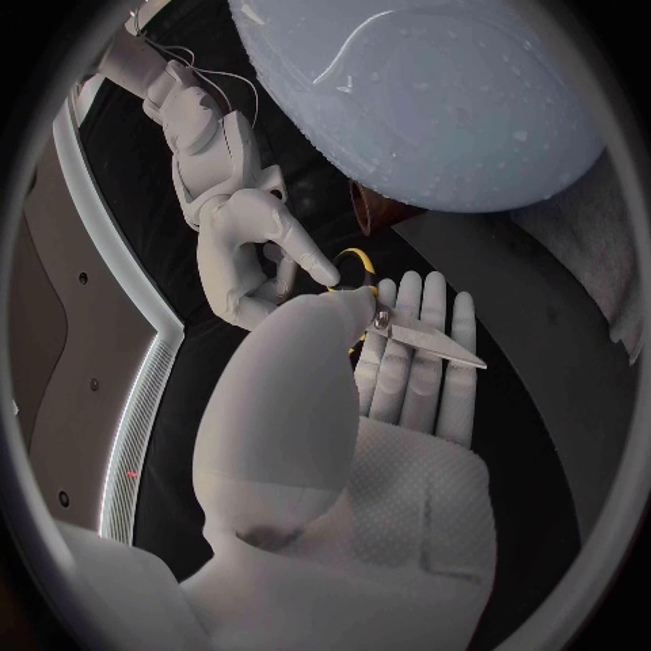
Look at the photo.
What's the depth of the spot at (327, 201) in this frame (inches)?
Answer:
40 inches
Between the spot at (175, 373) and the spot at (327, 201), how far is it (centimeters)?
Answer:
142 centimeters
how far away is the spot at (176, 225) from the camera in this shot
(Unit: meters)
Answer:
0.83 meters
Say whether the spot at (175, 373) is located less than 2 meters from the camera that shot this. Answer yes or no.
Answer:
yes
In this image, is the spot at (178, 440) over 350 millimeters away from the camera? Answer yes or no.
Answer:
yes
